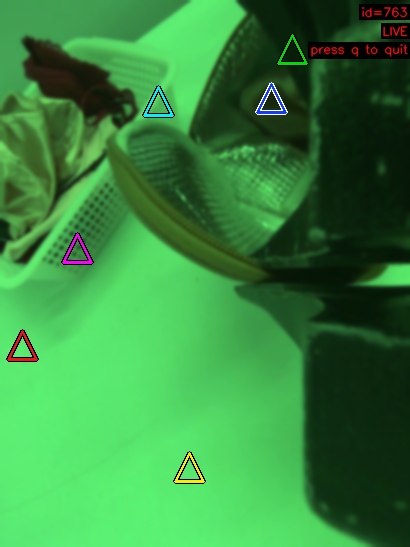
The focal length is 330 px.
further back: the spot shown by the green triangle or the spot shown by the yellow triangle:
spot shown by the yellow triangle
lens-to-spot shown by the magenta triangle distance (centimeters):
43.4
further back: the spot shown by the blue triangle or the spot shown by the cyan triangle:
spot shown by the cyan triangle
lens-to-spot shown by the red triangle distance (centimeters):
47.6
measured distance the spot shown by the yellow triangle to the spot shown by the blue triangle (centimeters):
34.3
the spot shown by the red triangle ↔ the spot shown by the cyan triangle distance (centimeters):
38.2
